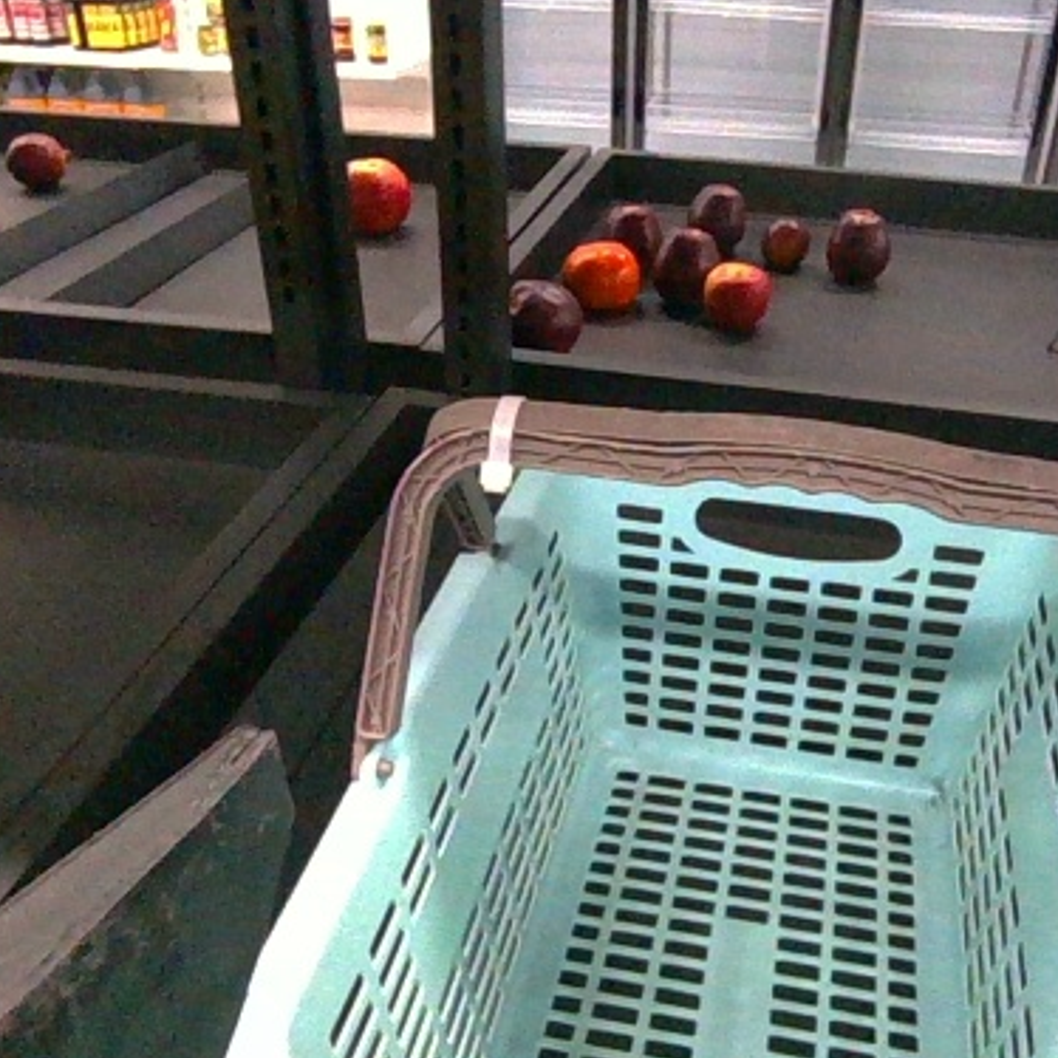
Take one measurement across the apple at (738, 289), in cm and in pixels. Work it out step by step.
Real span ~ 7.5 cm
Edges: (738, 264), (738, 335)
Apparent span = 335 - 264 = 71 px
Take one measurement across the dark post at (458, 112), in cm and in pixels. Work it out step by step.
Real span ~ 4.9 cm
Edges: (435, 113), (503, 111)
Apparent span = sqrt((503 - 435)**2 + (113 - 111)**2) = 68 px
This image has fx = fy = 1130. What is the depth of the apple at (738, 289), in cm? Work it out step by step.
Distance = focal length * real span / apparent span = 1130 * 7.5 / 71 = 119.4 cm
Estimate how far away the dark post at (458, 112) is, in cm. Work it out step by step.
Distance = focal length * real span / apparent span = 1130 * 4.9 / 68 = 81.4 cm
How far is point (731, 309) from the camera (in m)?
1.212
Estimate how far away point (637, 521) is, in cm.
59.1
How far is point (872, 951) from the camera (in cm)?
55.8
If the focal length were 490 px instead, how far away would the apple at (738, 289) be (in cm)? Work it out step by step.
Distance = focal length * real span / apparent span = 490 * 7.5 / 71 = 51.8 cm
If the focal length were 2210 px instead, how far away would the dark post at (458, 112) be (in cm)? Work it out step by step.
Distance = focal length * real span / apparent span = 2210 * 4.9 / 68 = 159.2 cm
